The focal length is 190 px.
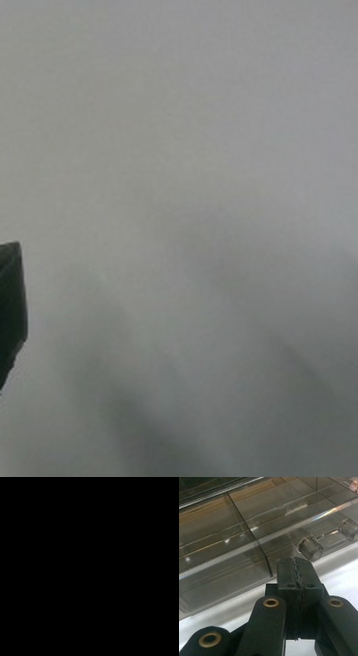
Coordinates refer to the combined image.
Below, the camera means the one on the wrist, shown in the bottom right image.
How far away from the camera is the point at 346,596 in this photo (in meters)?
0.168

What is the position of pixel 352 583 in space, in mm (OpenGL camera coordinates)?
(82, -16, -176)

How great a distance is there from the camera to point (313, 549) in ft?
0.344

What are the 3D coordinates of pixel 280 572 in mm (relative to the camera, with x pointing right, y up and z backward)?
(6, -3, -89)

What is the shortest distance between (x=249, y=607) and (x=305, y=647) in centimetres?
6.5

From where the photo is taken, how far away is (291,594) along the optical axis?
7.7 cm

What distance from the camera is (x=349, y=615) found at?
65 mm

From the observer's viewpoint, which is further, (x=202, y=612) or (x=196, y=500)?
(x=202, y=612)

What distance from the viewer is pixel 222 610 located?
0.615 feet

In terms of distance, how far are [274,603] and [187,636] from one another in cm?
14.0

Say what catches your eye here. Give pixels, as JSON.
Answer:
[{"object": "box", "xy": [200, 546]}]

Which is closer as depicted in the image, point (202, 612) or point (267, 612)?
point (267, 612)

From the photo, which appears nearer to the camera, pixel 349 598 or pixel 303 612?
pixel 303 612

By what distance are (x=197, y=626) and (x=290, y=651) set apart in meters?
0.093

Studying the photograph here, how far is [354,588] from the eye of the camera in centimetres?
17.2

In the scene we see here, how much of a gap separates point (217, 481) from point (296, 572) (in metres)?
0.197

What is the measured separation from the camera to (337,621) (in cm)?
6.2
